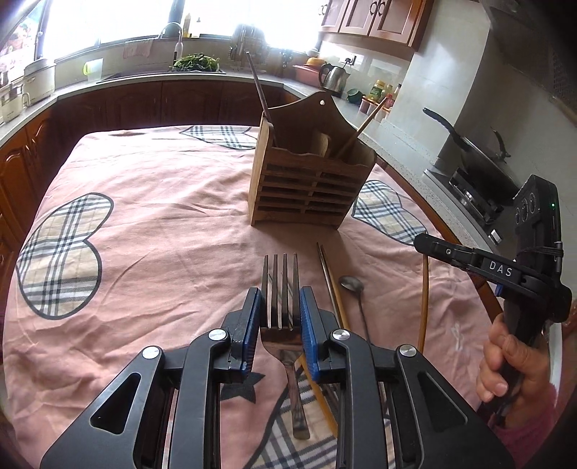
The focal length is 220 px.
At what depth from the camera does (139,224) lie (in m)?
0.250

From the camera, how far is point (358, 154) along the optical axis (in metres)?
0.282

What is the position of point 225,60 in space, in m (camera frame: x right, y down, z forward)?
(-0.390, -1.305, 1.238)

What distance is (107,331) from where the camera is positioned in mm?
152

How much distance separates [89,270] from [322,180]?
0.305 meters

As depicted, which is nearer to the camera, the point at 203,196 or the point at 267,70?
the point at 203,196

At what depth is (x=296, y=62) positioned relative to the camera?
4.517ft

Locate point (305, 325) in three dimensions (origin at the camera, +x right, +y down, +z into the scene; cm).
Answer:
(1.2, 3.8, 9.1)

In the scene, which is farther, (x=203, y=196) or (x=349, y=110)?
(x=349, y=110)

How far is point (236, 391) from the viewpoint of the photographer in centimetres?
15.7

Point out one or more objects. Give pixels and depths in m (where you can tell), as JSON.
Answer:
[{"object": "pink tablecloth", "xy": [162, 235], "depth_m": 0.251}, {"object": "chopstick", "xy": [424, 299]}, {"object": "metal fork", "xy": [281, 338], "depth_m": 0.111}, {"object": "pan", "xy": [479, 152]}, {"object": "metal spoon", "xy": [355, 289], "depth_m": 0.268}, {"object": "wooden utensil holder", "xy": [306, 180], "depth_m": 0.269}]

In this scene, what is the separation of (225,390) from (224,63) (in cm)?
182.6

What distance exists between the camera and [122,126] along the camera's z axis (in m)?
0.951

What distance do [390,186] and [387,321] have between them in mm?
383

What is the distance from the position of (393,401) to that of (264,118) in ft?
0.932

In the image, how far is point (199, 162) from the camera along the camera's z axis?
0.378 meters

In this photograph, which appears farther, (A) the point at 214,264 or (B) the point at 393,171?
(B) the point at 393,171

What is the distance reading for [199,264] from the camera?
0.239m
